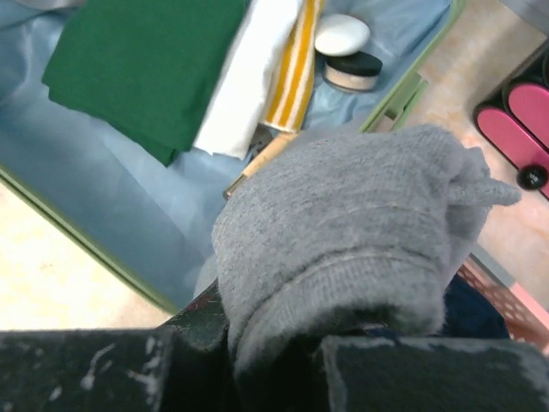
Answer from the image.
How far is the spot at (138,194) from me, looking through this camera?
around 43.5 cm
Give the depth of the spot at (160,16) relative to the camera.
around 35.8 cm
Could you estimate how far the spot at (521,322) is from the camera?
around 36.9 cm
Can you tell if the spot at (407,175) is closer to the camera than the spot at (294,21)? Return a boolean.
true
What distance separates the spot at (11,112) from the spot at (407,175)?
around 52.0 cm
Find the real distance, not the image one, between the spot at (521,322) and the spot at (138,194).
around 43.5 cm
